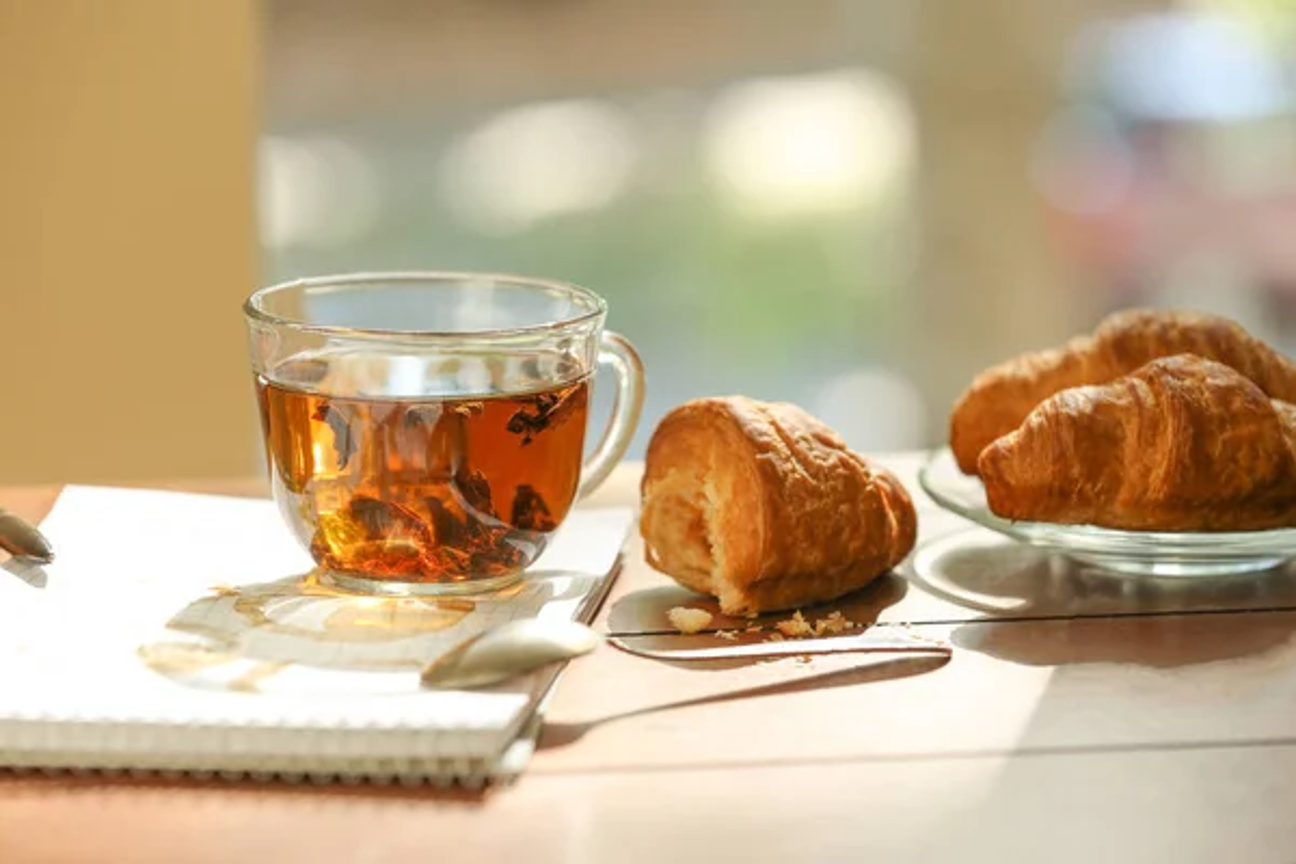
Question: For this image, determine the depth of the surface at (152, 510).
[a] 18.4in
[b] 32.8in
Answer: [b]

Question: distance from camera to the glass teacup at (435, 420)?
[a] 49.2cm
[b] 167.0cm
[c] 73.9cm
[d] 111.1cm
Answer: [c]

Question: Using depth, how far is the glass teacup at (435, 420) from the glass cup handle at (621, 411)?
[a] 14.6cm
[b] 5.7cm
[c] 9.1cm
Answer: [c]

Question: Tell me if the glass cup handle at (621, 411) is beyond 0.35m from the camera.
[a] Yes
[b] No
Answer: [a]

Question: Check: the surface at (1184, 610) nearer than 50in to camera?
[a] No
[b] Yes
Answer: [b]

